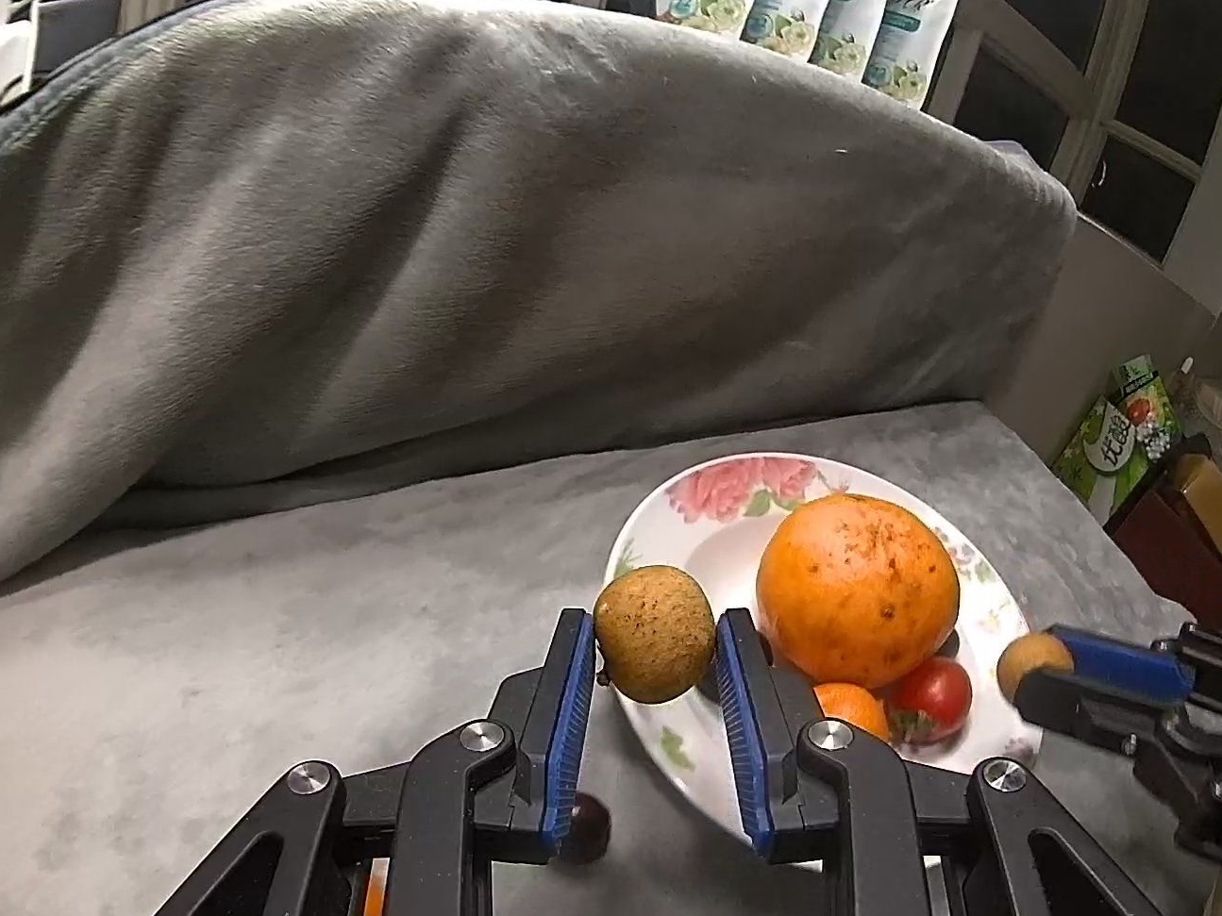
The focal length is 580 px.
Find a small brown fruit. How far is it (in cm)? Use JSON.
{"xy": [654, 631], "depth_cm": 11.6}
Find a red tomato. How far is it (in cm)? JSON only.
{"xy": [929, 692], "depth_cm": 17.6}
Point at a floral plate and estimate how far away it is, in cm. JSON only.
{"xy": [659, 511], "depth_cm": 21.7}
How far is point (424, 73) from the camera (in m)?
0.135
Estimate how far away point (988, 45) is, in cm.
94.0
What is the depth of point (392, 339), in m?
0.185
